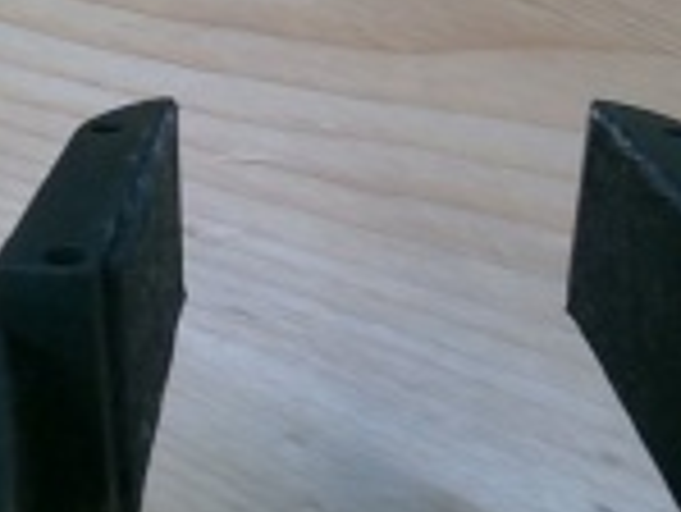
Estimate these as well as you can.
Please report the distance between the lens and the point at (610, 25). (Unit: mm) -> approx. 183 mm
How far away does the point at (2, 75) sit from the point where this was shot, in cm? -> approx. 16.9 cm
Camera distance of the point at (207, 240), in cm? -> approx. 15.2 cm
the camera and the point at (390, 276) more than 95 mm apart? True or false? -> true
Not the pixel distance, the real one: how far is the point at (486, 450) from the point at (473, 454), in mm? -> approx. 2 mm
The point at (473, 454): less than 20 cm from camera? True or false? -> true
